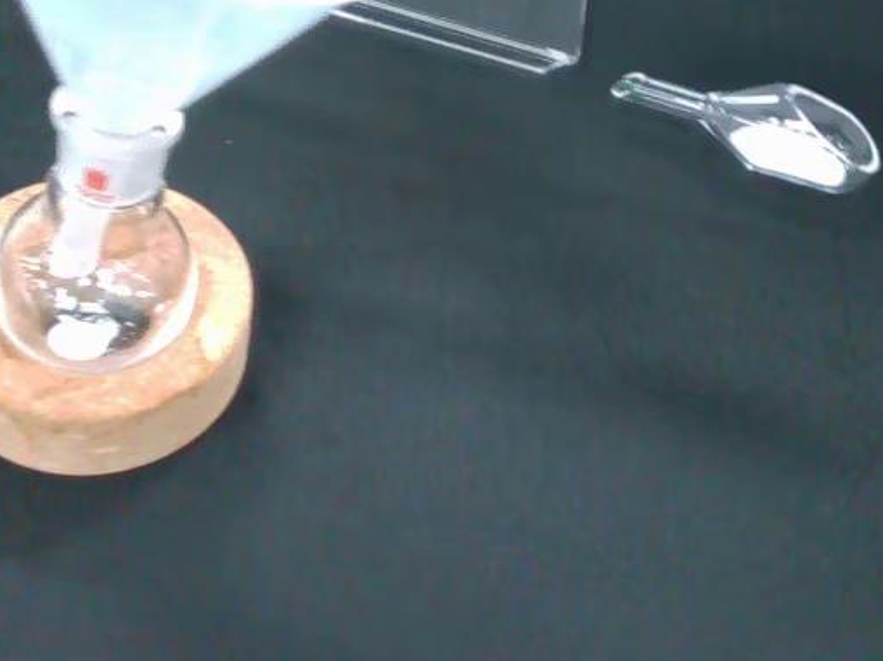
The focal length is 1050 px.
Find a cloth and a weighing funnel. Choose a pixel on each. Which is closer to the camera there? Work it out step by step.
Cloth: at (535, 436), depth: about 31.5 cm
Weighing funnel: at (771, 137), depth: about 41.2 cm
Depths: 31.5 < 41.2
Answer: cloth
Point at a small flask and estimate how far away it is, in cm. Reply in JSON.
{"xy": [90, 284], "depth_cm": 25.0}
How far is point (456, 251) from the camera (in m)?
0.352
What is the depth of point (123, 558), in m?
0.263
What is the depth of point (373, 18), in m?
0.416
